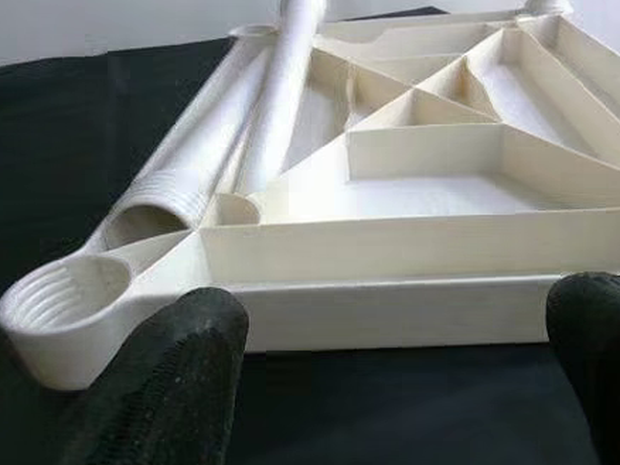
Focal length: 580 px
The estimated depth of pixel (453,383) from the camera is 20.7 centimeters.
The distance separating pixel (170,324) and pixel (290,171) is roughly 22.0 centimeters.
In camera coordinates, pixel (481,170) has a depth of 31.7 centimeters.
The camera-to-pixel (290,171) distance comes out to 29.9 centimeters.
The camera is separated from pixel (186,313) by 8.7 centimeters.
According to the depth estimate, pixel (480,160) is 31.6 centimeters from the camera.
